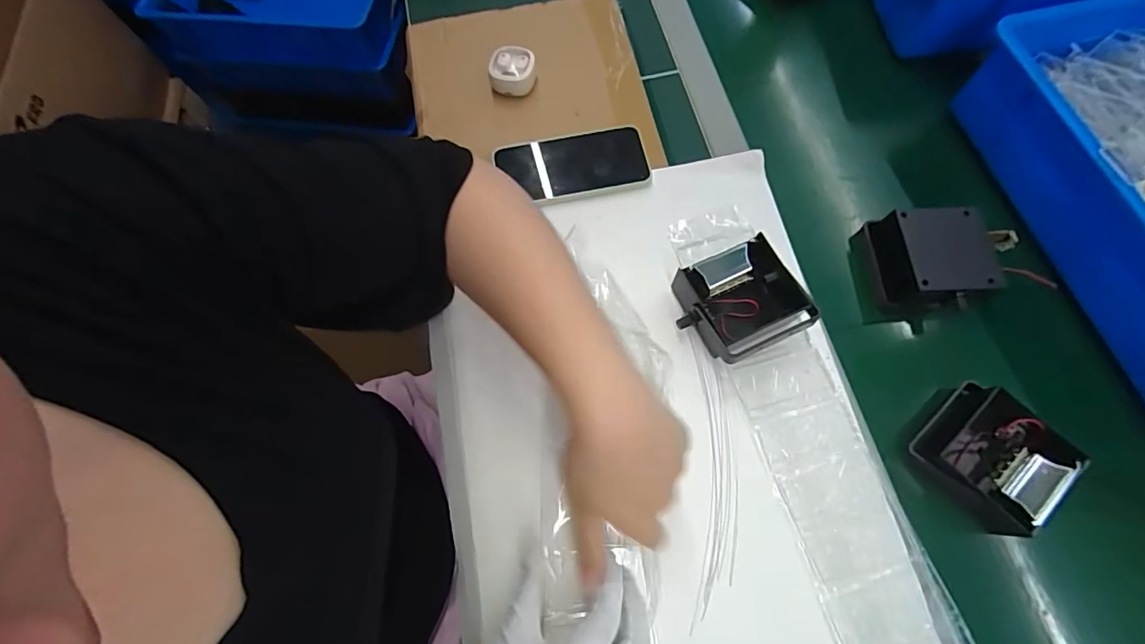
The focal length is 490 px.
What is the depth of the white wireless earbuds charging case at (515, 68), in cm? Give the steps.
Edges: (512, 45), (512, 97)
Actual size across the line of sight ≈ 5.7 cm
Size in the image = 97 − 45 = 52 px
Distance = focal length × actual size ÷ size in the image = 490 × 5.7 ÷ 52 = 53.7 cm
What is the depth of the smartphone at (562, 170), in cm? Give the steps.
Edges: (495, 166), (641, 142)
Actual size across the line of sight ≈ 15.0 cm
Size in the image = √((641 − 495)² + (166 − 142)²) = 148 px
Distance = focal length × actual size ÷ size in the image = 490 × 15.0 ÷ 148 = 49.7 cm
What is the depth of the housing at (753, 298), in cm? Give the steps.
Edges: (678, 328), (791, 273)
Actual size across the line of sight ≈ 11.0 cm
Size in the image = √((791 − 678)² + (328 − 273)²) = 126 px
Distance = focal length × actual size ÷ size in the image = 490 × 11.0 ÷ 126 = 42.8 cm
